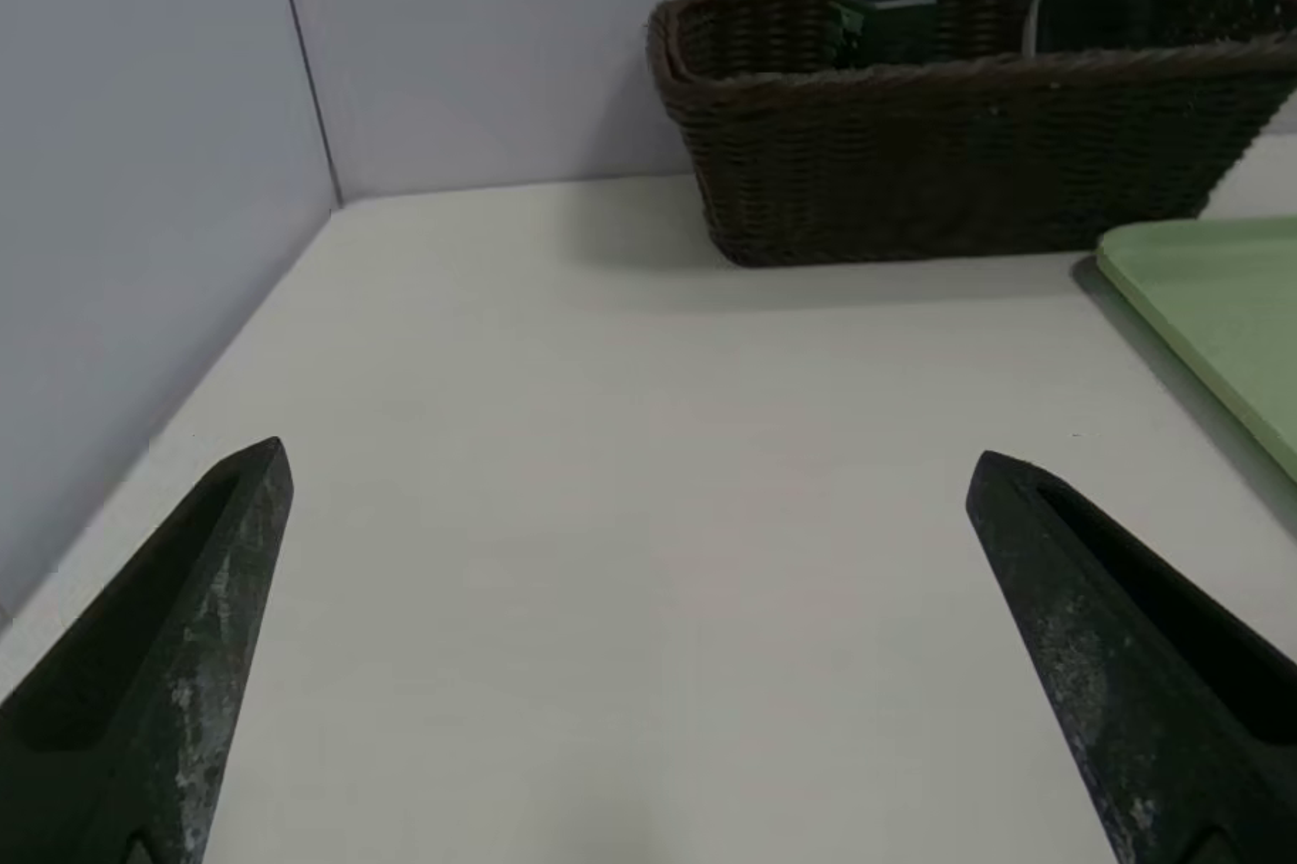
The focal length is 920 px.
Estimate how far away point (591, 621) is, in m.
0.283
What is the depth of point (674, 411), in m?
0.374
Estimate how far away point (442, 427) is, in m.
0.384
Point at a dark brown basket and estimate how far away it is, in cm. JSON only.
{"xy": [970, 165], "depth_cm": 41.9}
